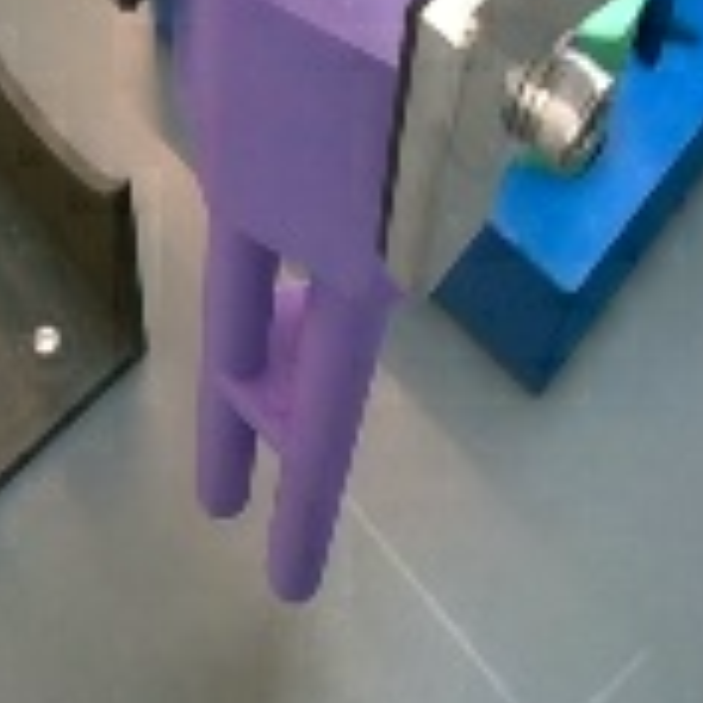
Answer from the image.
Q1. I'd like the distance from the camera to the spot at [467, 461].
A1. I'd say 35.7 centimetres.

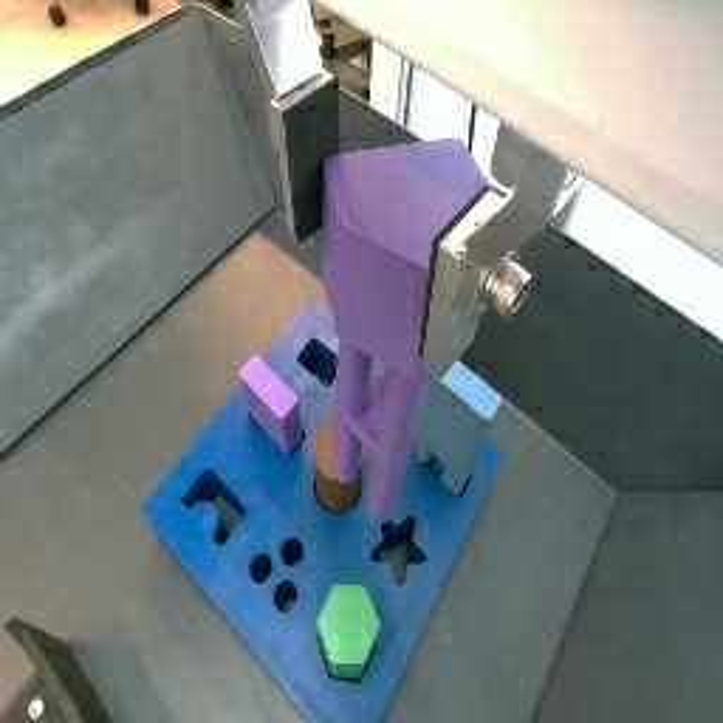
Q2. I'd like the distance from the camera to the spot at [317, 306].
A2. I'd say 46.8 centimetres.

